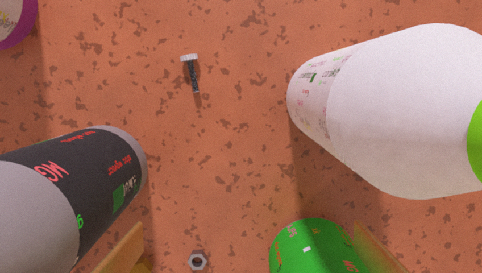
### In order to align with the bolt, should the arm translate left or right?
[A] right
[B] left
B

### In gripper terms, how much left/right and up/down until the tool tip points at the bottle at pixel (65, 197)?
[A] 7.4 cm to the left, 3.1 cm up
[B] 7.4 cm to the right, 3.1 cm down
[C] 7.4 cm to the left, 3.1 cm down
[D] 7.4 cm to the right, 3.1 cm up
A

### Which ways, and how much each, should the gripper shift so its fingertips land on the bottle at pixel (399, 110)?
[A] 4.1 cm to the left, 6.7 cm up, 6.9 cm back
[B] 4.1 cm to the right, 6.7 cm up, 6.9 cm back
[C] 4.1 cm to the right, 6.7 cm down, 6.9 cm back
[D] 4.1 cm to the left, 6.7 cm down, 6.9 cm back
B

### How far should the hand move laterally to line up with the nut?
[A] 3.9 cm to the right
[B] 3.9 cm to the left
B

### you're the gripper. is the spot at (299, 83) less than 20 cm from your fingertips?
[A] Yes
[B] No
A

### Looking through the gripper camera, what's the vertical distance between the gripper's aim line and the nut?
[A] 5.4 cm up
[B] 5.4 cm down
B

### Determine the axial distance between the fingertips and the nut.
[A] 7.1 cm
[B] 1.7 cm
[C] 4.4 cm
[D] 2.7 cm
A

### Does the spot at (135, 20) lie on the left-hand or right-hand side of the gripper?
[A] left
[B] right
A

